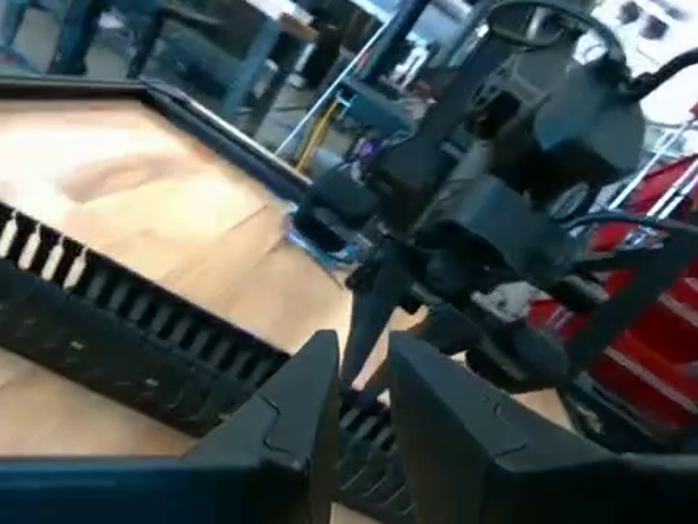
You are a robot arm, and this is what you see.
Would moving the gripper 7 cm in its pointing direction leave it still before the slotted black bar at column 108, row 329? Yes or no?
yes
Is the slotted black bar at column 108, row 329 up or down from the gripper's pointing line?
down
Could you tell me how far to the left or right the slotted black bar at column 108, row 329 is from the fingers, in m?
0.12 left
